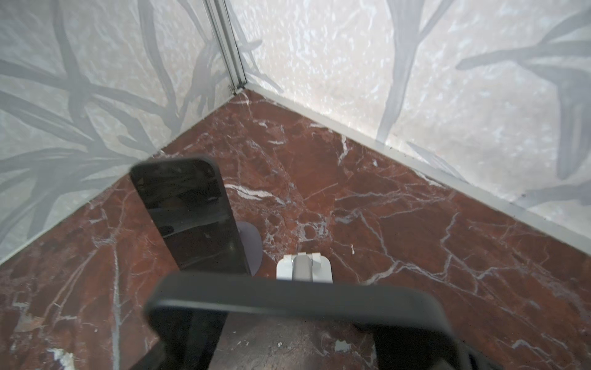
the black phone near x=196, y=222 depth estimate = 19 cm
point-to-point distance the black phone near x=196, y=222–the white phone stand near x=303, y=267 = 12 cm
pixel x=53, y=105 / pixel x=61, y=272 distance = 25 cm
